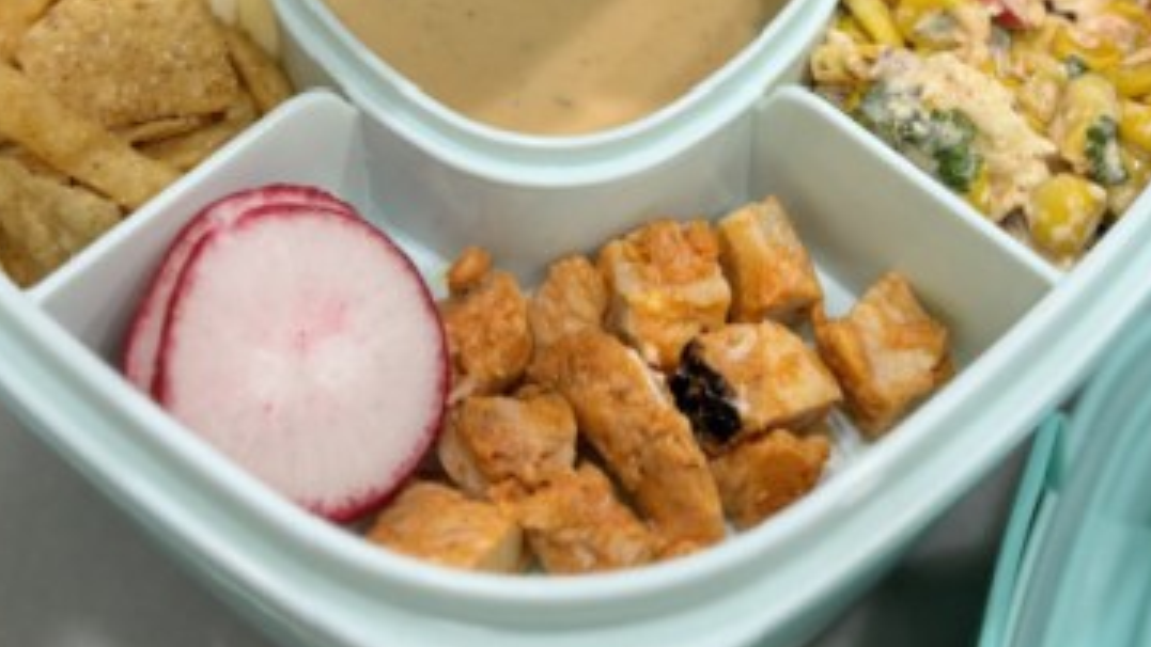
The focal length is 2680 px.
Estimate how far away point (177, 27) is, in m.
0.321
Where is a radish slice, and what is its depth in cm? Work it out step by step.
Pixel: (306, 353)
Opposite edges: (229, 219), (389, 494)
Span in pixels = sqrt((389 - 229)^2 + (494 - 219)^2) = 318 px
Real span: about 3.6 cm
Distance from the camera = focal length * real span / span in pixels = 2680 * 3.6 / 318 = 30.3 cm
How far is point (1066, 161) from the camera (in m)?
0.318
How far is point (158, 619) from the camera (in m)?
0.343
